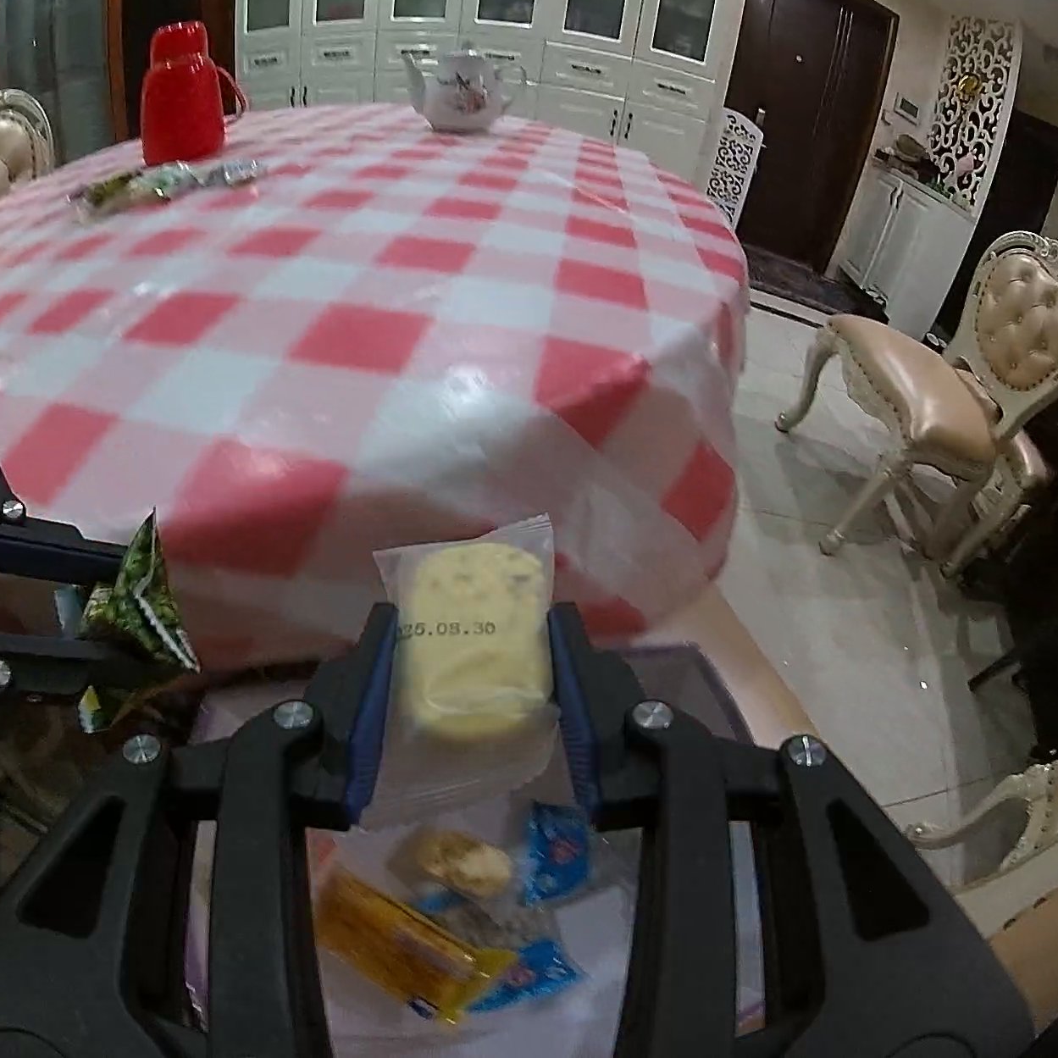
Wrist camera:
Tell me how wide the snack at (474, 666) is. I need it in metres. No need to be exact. Somewhere near 0.03 m.
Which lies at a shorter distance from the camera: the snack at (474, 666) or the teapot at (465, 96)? The snack is closest.
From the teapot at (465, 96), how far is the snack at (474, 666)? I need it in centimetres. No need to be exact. About 81 cm, straight-line.
